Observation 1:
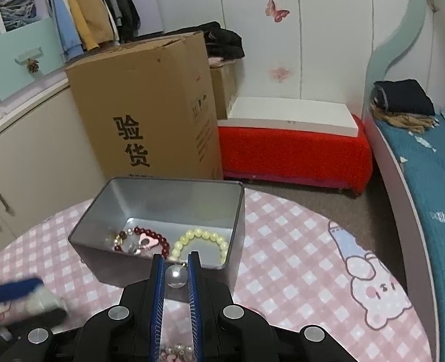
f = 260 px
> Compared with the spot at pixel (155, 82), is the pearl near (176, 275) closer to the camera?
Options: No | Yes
Yes
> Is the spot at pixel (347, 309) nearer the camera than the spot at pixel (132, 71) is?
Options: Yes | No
Yes
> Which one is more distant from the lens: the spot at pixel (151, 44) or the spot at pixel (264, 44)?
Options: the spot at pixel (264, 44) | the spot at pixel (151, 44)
the spot at pixel (264, 44)
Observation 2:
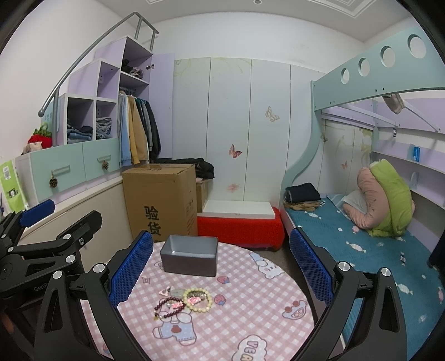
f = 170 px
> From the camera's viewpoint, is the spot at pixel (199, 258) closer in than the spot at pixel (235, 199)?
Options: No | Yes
Yes
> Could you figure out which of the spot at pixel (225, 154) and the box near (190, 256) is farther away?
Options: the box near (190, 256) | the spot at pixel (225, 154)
the spot at pixel (225, 154)
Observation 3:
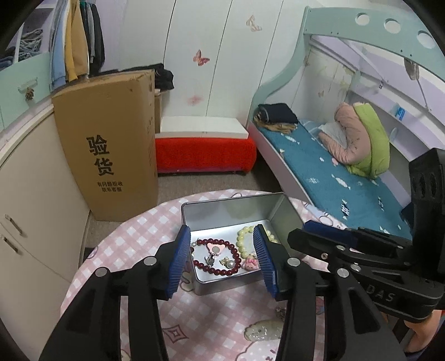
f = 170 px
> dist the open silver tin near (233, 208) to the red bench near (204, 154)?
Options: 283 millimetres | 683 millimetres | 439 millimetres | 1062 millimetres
1062 millimetres
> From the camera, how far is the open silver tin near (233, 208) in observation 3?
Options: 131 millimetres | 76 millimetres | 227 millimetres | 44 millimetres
227 millimetres
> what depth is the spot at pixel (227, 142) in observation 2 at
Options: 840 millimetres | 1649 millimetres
1649 millimetres
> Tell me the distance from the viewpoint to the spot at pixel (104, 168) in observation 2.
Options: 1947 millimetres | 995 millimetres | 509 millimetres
995 millimetres
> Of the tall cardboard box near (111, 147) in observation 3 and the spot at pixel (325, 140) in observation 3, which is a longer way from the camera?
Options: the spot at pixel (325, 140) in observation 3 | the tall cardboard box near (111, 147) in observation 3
the spot at pixel (325, 140) in observation 3
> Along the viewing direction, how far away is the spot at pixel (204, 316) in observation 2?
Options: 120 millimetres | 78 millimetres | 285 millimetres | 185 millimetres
285 millimetres
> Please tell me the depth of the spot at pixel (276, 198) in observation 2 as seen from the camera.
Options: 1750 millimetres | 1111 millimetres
1750 millimetres
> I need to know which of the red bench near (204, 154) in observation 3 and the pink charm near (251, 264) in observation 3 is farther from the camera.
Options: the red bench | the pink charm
the red bench
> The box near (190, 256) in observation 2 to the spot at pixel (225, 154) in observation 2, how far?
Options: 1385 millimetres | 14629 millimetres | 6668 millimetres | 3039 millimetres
1385 millimetres
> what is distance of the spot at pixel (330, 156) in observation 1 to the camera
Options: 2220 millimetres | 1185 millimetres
1185 millimetres
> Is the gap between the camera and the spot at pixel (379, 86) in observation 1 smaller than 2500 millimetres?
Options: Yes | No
Yes
